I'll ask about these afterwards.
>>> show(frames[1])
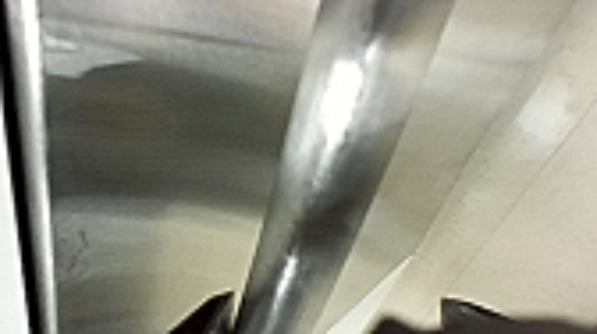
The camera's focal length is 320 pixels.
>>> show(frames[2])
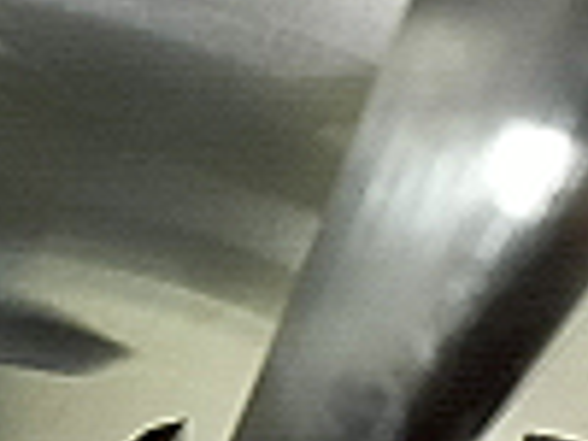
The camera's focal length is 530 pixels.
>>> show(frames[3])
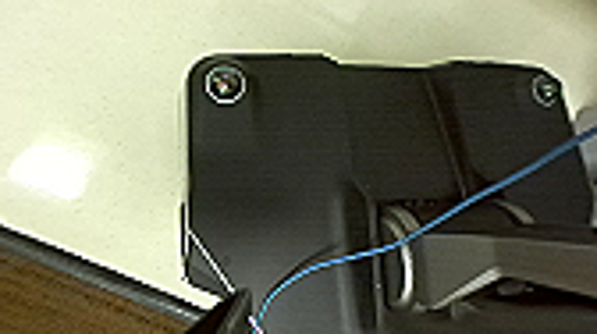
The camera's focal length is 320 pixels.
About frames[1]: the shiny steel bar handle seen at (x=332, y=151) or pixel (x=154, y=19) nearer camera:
the shiny steel bar handle seen at (x=332, y=151)
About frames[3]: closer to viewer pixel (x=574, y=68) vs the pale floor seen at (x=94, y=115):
the pale floor seen at (x=94, y=115)
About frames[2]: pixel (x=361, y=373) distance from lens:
7.4 centimeters
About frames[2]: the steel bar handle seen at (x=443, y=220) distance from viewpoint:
6.4 centimeters
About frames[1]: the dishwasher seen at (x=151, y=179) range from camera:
15.7 centimeters
